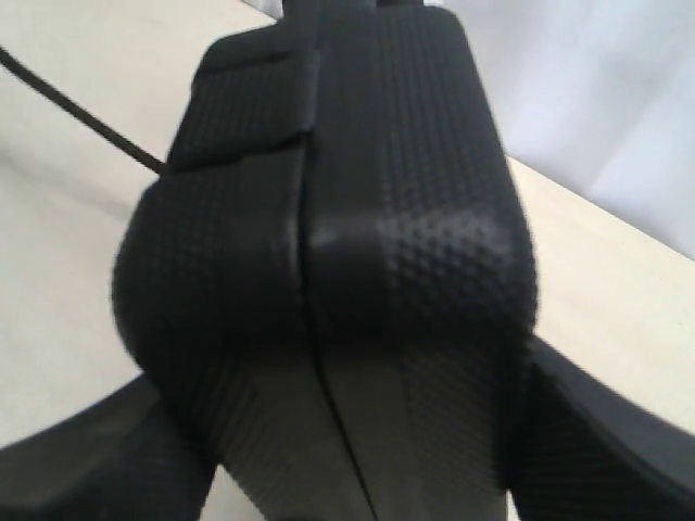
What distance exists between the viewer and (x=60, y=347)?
0.862 ft

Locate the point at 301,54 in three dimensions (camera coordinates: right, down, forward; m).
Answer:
(-0.007, -0.031, 0.088)

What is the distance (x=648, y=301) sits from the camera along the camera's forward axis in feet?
1.23

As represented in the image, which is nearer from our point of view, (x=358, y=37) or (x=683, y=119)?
(x=358, y=37)

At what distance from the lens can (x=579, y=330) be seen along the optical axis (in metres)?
0.34

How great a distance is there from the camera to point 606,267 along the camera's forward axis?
0.39 m

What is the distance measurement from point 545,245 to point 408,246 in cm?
36.2

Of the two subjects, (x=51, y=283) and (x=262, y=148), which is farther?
(x=51, y=283)

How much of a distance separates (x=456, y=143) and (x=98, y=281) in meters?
0.27

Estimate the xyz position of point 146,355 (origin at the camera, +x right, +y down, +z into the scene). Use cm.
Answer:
(-2.4, 1.4, 6.6)

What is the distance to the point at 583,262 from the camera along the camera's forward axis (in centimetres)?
39.0

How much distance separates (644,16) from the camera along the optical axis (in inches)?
15.29

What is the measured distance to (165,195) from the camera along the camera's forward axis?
6.9 centimetres

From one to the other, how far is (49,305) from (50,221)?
0.06m

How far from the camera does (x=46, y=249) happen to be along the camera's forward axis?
30.1 centimetres

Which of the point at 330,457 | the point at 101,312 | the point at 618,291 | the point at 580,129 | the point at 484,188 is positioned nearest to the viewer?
the point at 484,188

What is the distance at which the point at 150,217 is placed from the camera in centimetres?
6.7

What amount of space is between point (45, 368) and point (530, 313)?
256 millimetres

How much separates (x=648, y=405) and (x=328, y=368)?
1.029 ft

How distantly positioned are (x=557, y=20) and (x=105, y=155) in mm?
354

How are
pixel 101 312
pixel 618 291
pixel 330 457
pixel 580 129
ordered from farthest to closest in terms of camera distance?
pixel 580 129 → pixel 618 291 → pixel 101 312 → pixel 330 457

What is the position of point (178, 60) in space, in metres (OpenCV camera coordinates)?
(-0.145, -0.157, 0.467)

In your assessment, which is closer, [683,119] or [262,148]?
[262,148]
